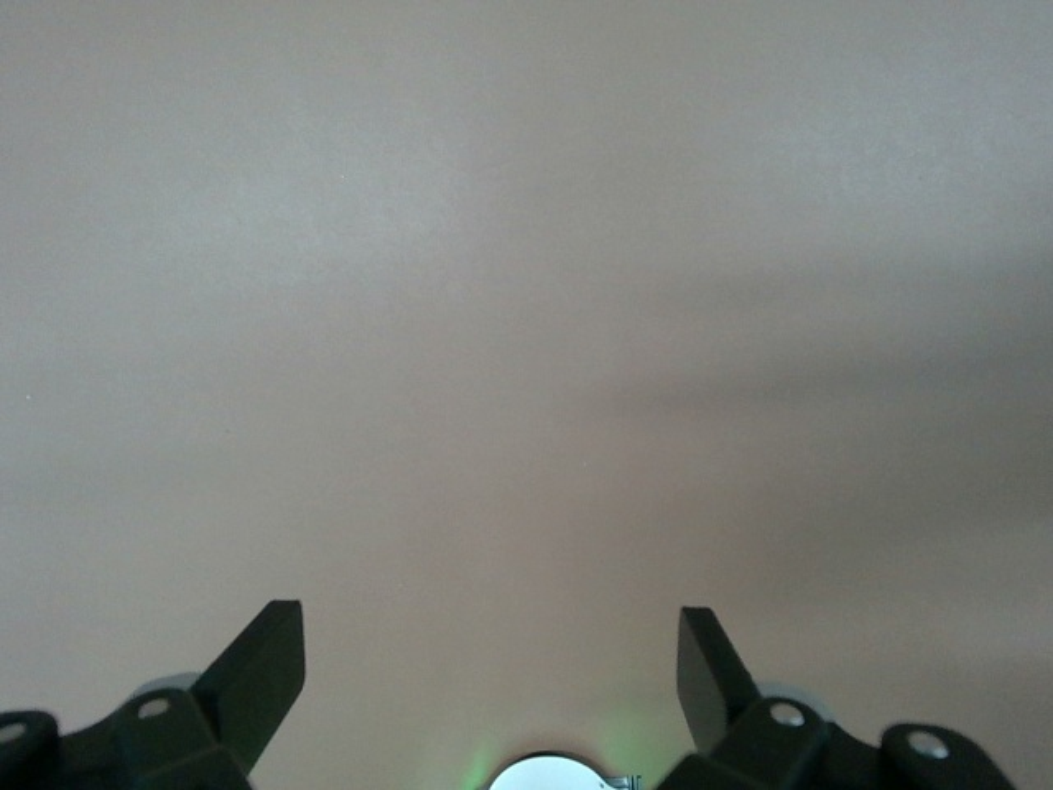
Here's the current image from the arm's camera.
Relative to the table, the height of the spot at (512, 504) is 0.0 cm.
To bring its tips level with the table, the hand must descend 44.7 cm.
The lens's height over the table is 59.2 cm.
